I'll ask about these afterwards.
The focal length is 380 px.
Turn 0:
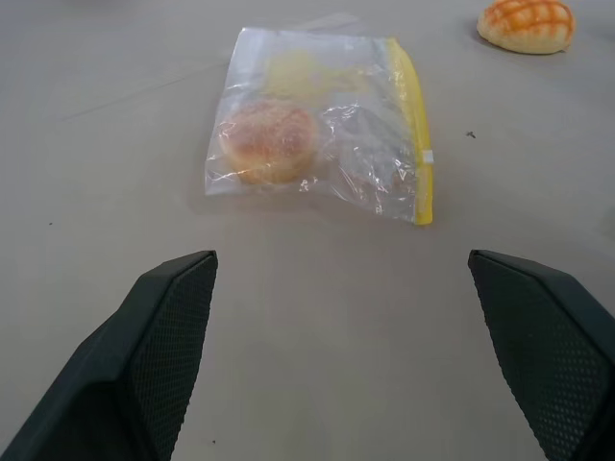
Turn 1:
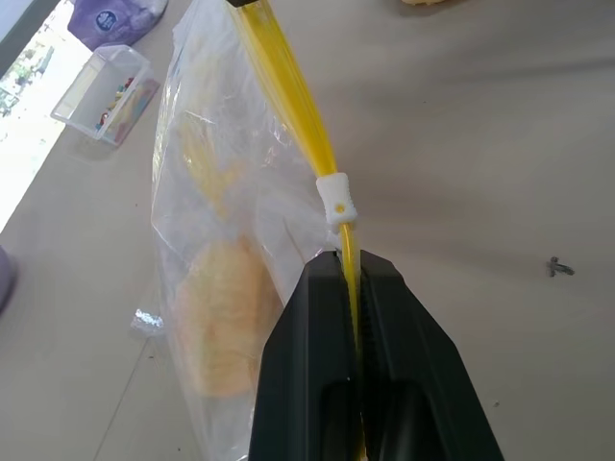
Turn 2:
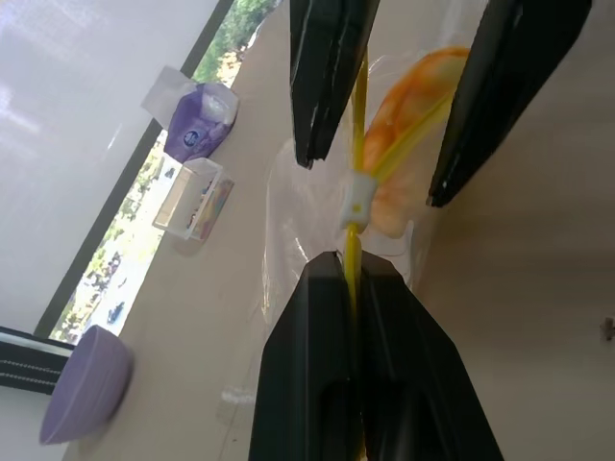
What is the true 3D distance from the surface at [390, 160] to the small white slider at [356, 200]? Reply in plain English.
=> Roughly 2.2 cm.
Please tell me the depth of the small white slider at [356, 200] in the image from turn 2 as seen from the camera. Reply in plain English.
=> Its depth is about 9.0 cm.
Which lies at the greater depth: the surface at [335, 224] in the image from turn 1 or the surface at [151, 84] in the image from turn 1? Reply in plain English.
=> The surface at [151, 84] in the image from turn 1, it's more distant.
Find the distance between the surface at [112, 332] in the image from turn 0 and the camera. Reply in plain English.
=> Around 6.2 cm.
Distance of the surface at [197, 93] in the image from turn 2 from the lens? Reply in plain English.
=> Estimated at 47.9 cm.
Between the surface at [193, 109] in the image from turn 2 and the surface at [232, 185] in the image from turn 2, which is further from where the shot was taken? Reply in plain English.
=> The surface at [193, 109] in the image from turn 2, it's more distant.
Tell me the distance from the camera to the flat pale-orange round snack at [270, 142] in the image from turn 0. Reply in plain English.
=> Roughly 21.5 cm from the viewpoint.
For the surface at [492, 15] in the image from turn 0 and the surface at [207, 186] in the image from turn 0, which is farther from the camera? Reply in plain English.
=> The surface at [492, 15] in the image from turn 0 sits farther back.
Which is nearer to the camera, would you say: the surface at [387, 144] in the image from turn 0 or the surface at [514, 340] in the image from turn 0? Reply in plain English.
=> The closer one is the surface at [514, 340] in the image from turn 0.
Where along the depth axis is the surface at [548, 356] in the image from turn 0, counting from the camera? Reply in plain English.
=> About 6.9 cm.
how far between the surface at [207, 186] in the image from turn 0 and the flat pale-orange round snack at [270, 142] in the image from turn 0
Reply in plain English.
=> Estimated: 4.4 cm.
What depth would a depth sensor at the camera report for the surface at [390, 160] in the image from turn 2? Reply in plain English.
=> 10.5 cm or so.
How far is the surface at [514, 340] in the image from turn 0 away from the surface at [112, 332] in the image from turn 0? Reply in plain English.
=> I get 7.9 cm.
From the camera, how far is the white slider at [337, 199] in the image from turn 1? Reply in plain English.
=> About 8.2 cm from the camera.
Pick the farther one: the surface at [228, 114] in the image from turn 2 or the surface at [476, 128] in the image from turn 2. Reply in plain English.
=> Farther: the surface at [228, 114] in the image from turn 2
